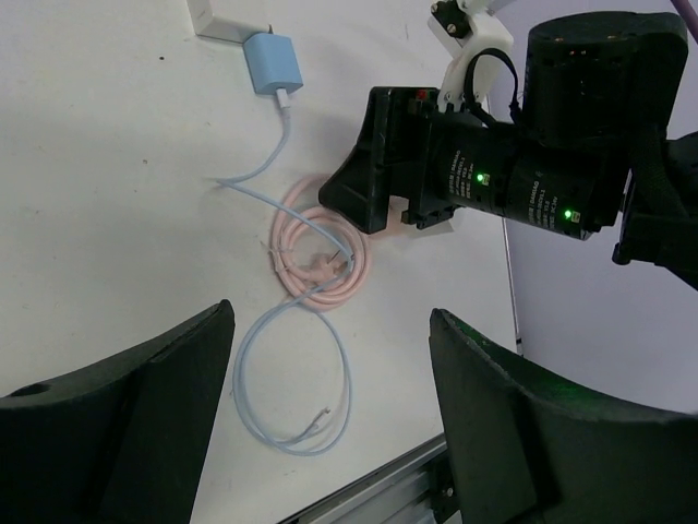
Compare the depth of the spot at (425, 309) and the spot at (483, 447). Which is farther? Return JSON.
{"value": "spot at (425, 309)"}
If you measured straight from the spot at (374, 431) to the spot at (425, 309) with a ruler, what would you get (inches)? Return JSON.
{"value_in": 6.4}
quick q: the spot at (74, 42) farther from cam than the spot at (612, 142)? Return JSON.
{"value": true}
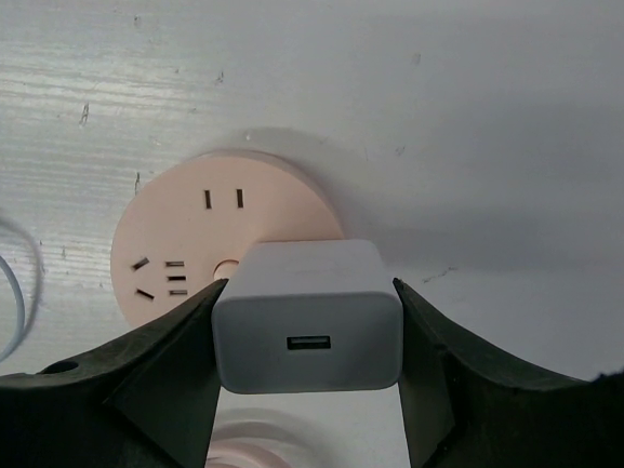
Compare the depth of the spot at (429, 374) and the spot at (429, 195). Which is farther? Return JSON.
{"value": "spot at (429, 195)"}
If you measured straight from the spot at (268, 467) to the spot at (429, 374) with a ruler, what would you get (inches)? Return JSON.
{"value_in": 6.2}
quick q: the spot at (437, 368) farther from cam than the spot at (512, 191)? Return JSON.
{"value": false}
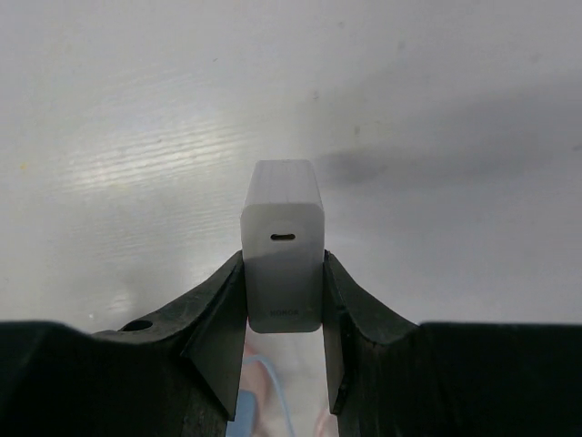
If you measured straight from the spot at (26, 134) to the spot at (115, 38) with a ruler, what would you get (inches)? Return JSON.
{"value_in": 3.7}
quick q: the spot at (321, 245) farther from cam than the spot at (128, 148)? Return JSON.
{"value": false}
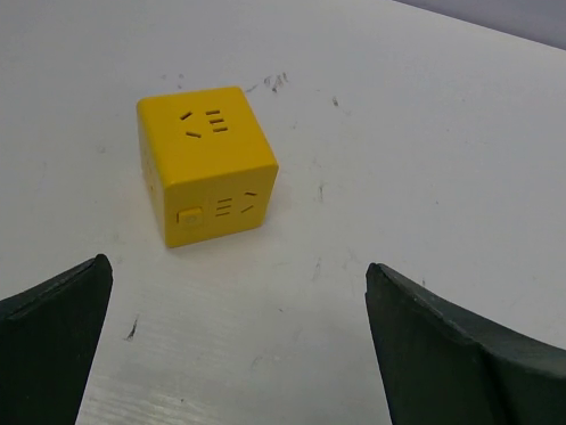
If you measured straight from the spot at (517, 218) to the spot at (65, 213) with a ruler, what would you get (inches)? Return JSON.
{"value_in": 11.5}
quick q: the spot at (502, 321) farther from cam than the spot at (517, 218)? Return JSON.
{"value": false}
